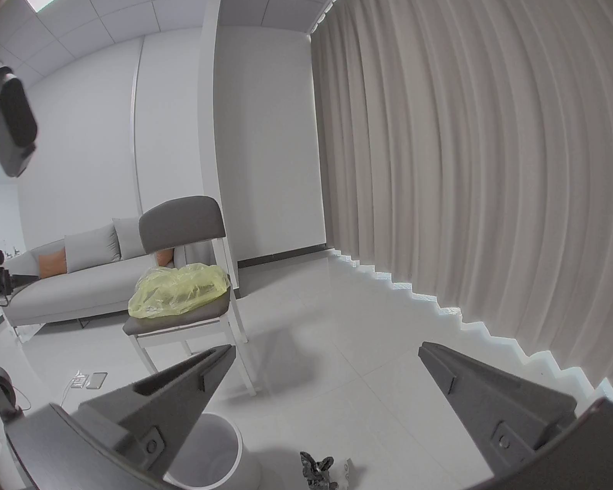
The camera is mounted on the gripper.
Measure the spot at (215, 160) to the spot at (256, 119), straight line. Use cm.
102 centimetres
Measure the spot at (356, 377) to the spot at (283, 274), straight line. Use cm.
132 centimetres
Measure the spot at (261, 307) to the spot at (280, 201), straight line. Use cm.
124 centimetres
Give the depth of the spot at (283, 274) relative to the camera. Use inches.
77 inches
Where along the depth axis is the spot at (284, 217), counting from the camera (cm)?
228 centimetres
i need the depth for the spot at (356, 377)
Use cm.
73 centimetres
